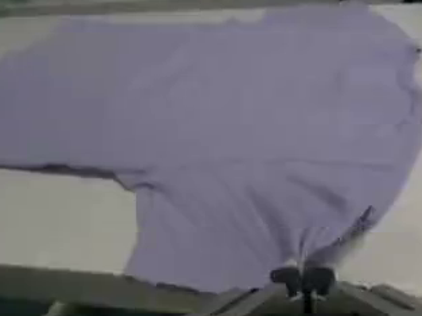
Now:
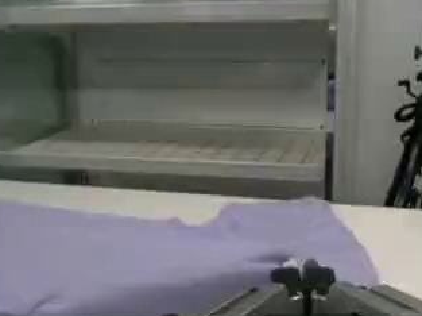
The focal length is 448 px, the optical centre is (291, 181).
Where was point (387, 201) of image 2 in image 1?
hidden
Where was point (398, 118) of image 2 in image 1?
out of view
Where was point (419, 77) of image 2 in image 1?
out of view
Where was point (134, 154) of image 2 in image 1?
out of view
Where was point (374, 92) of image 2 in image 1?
out of view
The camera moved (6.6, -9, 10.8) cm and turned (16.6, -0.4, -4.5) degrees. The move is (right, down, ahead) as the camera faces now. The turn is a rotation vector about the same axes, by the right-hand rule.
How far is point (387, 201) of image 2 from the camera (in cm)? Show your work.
Match in image 1: hidden, so can't triangulate
Estimated depth ~ 141.4 cm
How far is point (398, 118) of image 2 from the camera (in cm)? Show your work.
Match in image 1: out of view, so can't triangulate
Estimated depth ~ 126.1 cm
